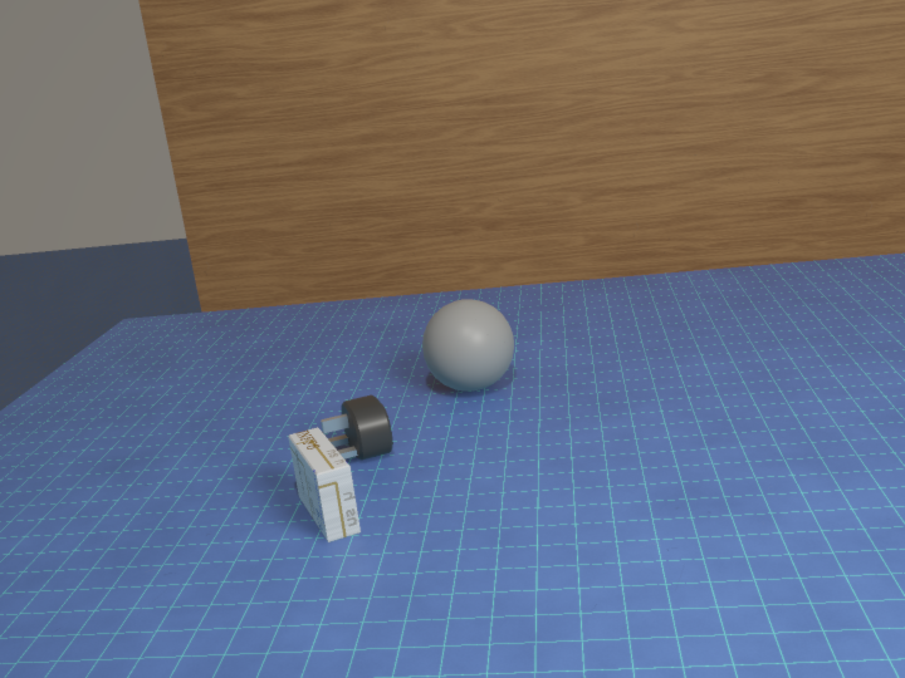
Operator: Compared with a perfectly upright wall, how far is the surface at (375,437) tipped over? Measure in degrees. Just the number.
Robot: 2
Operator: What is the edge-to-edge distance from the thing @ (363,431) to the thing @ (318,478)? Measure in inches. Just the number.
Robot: 1.1
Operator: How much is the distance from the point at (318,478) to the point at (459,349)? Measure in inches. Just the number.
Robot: 7.5
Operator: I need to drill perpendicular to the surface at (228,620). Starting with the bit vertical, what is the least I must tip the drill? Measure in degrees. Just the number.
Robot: 0
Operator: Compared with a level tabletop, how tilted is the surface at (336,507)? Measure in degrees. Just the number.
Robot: 90
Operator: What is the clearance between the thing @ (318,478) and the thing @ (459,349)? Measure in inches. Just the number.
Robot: 5.3
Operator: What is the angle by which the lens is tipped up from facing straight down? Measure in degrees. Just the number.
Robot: 72
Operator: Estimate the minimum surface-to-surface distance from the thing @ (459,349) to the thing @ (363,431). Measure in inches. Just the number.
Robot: 2.5
